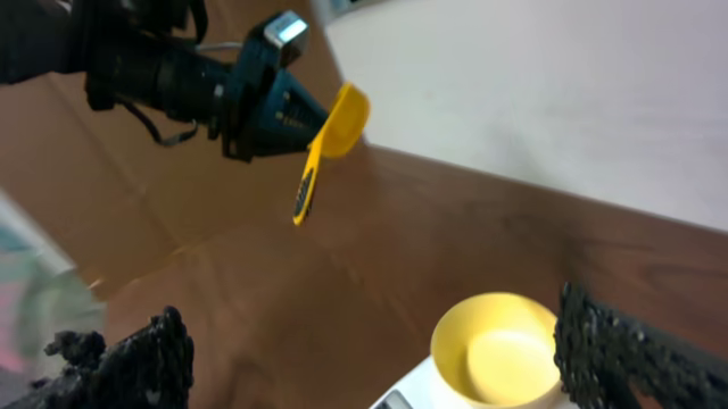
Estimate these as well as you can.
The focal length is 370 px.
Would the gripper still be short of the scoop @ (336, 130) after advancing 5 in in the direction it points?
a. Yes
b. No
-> a
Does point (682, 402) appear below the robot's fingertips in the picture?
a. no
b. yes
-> b
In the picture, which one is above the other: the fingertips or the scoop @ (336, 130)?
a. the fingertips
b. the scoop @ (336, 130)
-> b
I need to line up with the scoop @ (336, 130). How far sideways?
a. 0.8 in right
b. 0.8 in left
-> b
